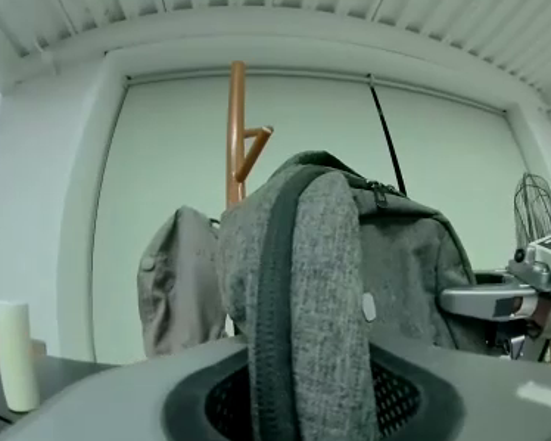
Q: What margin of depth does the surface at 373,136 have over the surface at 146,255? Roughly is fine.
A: 40 inches.
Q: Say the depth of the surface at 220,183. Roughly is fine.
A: 45 inches.
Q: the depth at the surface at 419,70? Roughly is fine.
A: 52 inches.
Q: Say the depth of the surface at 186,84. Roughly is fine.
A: 52 inches.
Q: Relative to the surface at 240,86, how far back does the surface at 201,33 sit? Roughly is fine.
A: 28 inches.
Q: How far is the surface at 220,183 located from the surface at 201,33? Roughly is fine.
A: 40 inches.
